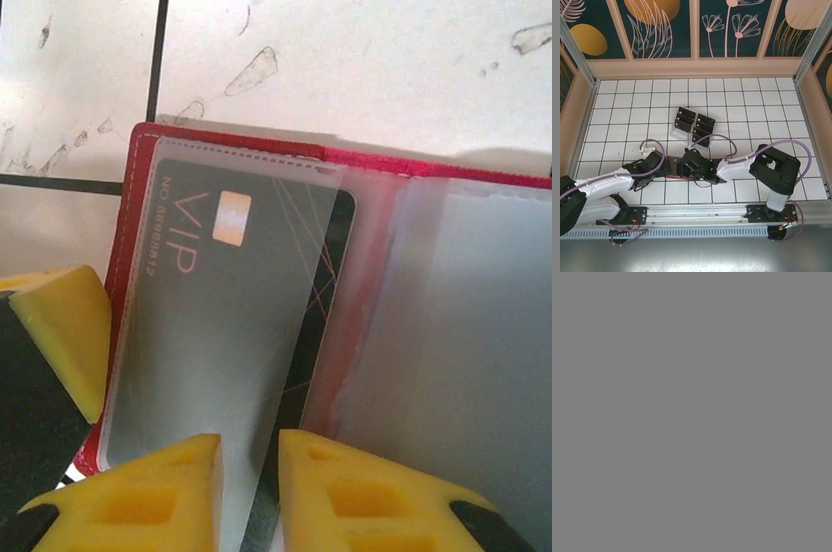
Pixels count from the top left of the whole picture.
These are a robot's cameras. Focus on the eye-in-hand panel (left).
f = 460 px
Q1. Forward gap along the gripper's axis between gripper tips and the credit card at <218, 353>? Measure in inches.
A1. About 0.7 in

